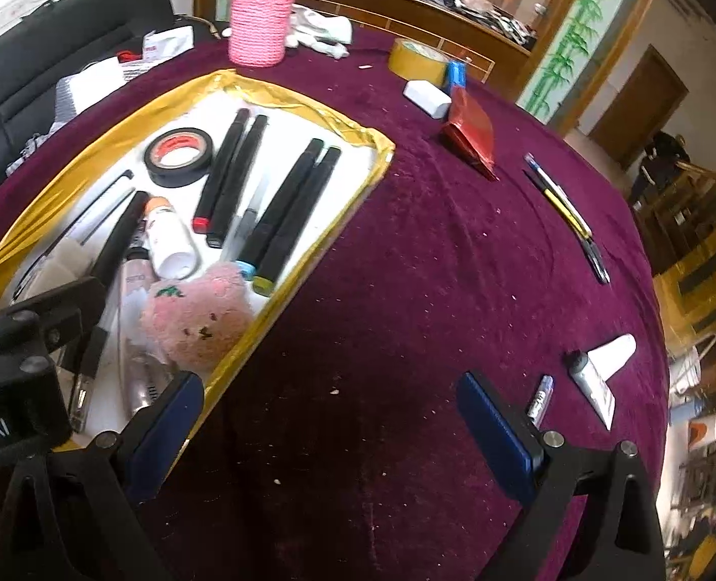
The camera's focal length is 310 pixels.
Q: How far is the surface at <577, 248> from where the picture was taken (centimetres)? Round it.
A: Its depth is about 33 centimetres.
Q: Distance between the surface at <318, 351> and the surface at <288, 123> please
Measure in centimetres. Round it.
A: My estimate is 20 centimetres.
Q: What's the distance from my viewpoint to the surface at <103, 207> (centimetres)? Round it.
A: Looks like 17 centimetres.
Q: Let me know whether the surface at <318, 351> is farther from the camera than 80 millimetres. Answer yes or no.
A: Yes.
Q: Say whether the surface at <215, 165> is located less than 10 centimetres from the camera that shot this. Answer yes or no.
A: No.
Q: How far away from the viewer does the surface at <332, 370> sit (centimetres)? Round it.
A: 18 centimetres or so.
